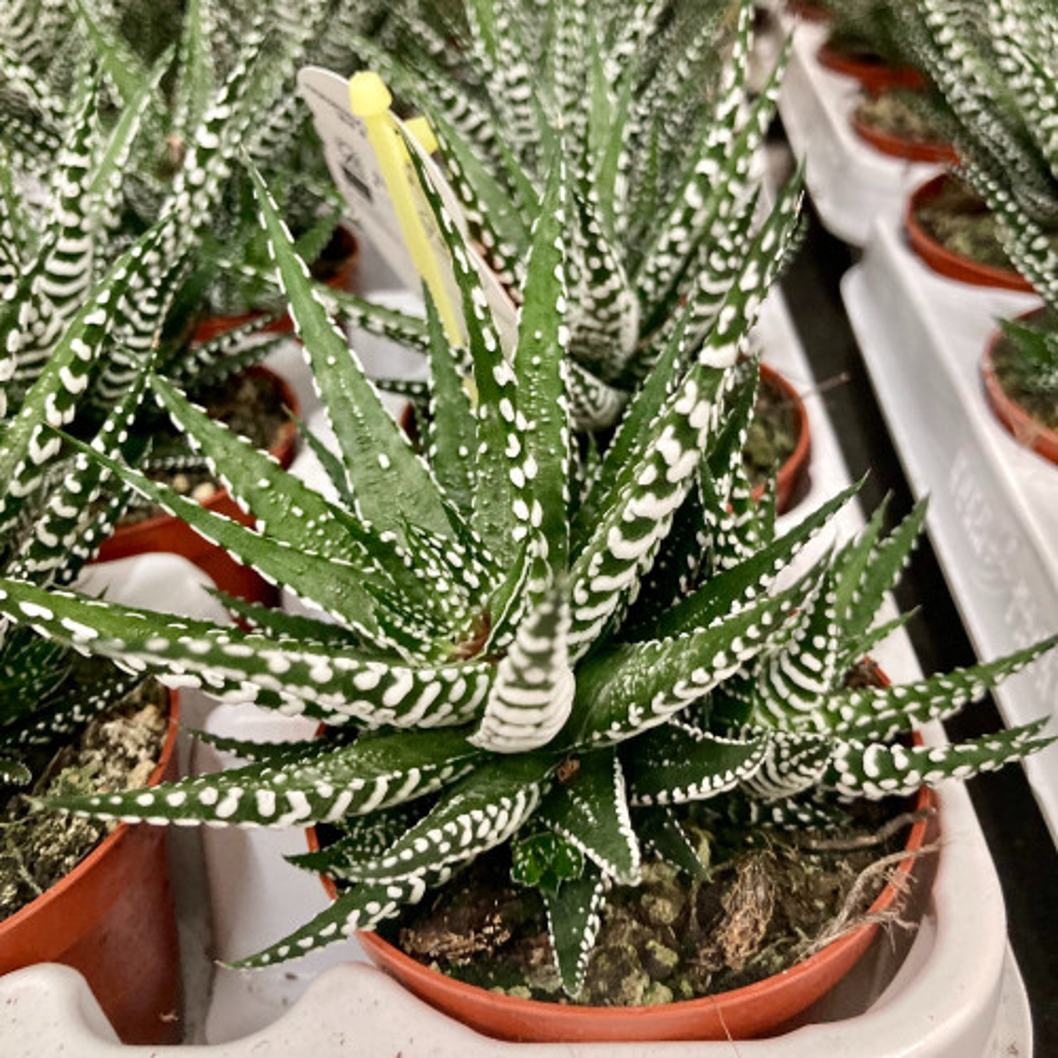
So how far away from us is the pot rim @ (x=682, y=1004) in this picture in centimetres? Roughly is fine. 23cm
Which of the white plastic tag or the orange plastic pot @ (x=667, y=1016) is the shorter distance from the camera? The orange plastic pot
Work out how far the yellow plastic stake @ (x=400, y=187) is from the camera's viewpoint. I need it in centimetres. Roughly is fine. 27cm
